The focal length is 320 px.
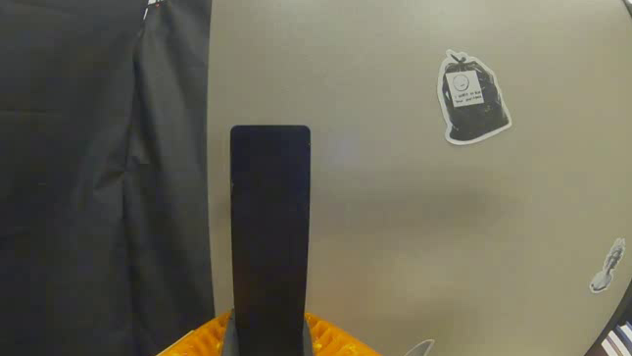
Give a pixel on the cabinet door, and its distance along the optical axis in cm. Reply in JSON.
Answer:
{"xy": [421, 224], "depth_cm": 16.1}

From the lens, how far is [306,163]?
125 mm

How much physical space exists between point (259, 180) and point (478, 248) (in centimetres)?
12.6

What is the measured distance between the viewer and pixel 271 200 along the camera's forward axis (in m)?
0.126

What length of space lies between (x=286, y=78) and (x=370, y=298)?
144 millimetres

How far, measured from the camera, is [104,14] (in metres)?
0.846

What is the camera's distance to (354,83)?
0.162 meters

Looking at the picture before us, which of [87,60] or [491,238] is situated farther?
[87,60]

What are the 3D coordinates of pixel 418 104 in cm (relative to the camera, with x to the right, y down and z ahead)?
(5.5, -4.4, 15.9)

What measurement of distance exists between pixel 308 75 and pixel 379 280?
132 millimetres

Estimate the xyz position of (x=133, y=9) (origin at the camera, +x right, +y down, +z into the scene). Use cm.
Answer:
(-71.0, -79.4, 97.5)

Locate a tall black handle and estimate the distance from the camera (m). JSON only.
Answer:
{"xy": [271, 232], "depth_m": 0.128}

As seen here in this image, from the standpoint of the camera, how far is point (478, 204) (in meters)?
0.158

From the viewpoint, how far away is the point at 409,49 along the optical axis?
0.158 metres

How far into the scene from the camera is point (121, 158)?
3.147 feet

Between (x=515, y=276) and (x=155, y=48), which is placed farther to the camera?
(x=155, y=48)

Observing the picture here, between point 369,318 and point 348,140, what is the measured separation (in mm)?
113

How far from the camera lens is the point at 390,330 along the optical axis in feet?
0.539
